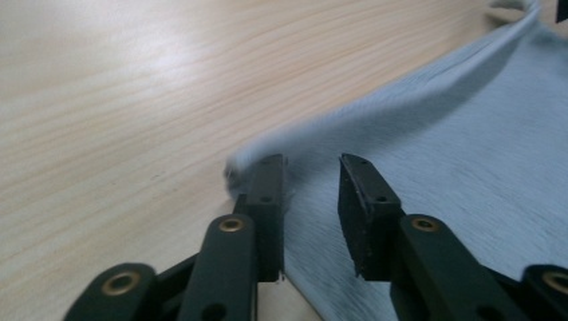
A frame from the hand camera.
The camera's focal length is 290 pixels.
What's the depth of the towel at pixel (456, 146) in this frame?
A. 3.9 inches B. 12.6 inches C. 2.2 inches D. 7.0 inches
D
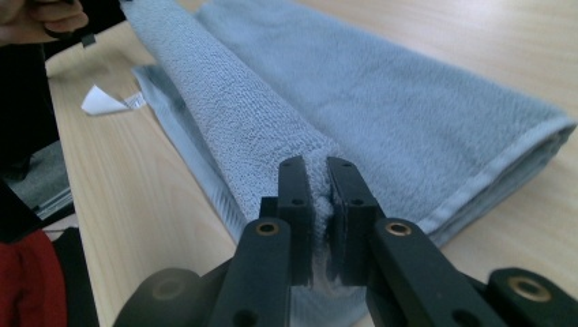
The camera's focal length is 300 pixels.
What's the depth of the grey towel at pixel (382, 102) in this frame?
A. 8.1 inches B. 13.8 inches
A
